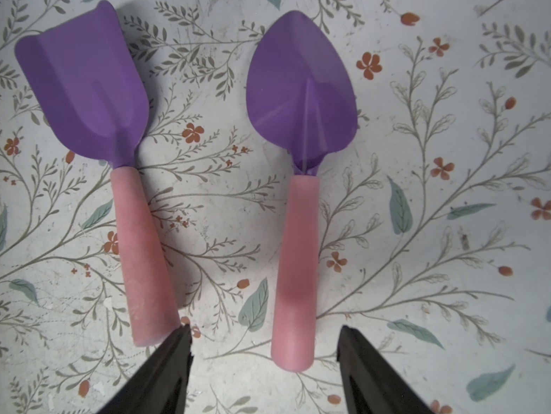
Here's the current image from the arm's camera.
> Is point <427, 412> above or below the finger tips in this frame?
Point <427, 412> appears below the finger tips in the frame.
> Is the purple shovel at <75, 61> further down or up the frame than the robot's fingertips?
In the frame, the purple shovel at <75, 61> appears further up.
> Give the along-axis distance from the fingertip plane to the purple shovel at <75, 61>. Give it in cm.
12.0cm more.
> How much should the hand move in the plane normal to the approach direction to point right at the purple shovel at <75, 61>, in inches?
The gripper should go 5.2in to the left and 3.9in up.
